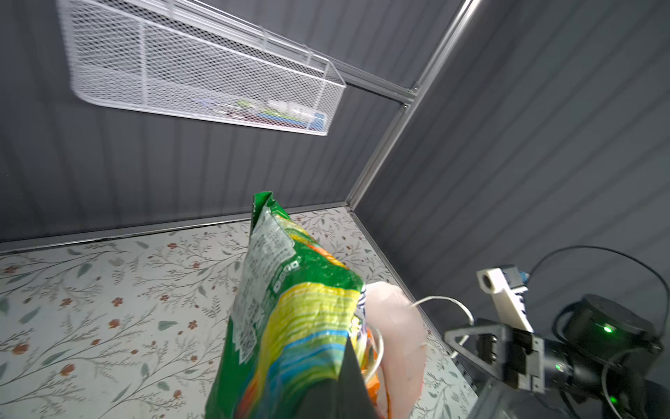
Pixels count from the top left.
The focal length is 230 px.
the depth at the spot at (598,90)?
I'd estimate 48.6 cm.
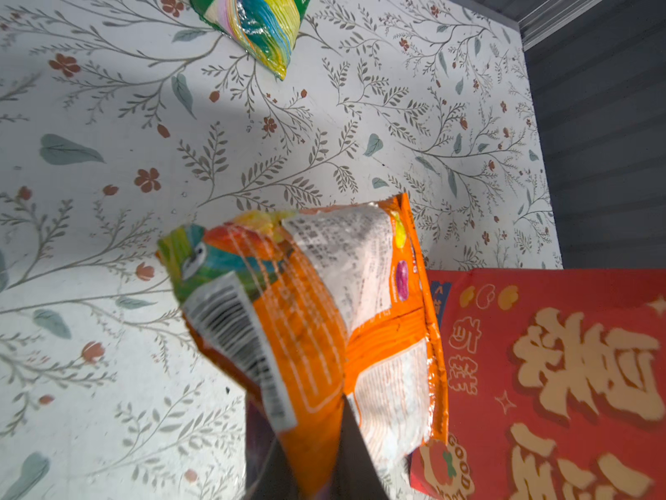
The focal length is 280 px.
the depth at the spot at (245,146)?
I'd estimate 22.8 cm.
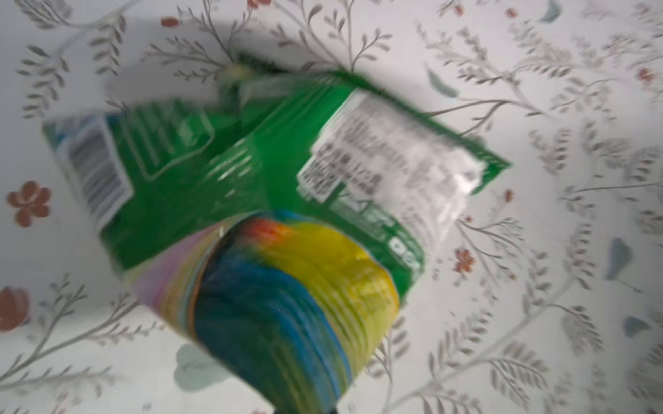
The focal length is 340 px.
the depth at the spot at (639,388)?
I'd estimate 22.4 cm.
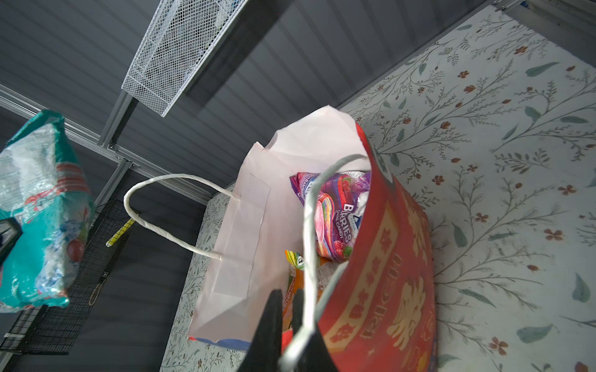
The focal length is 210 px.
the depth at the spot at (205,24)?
I'd estimate 41.1 cm.
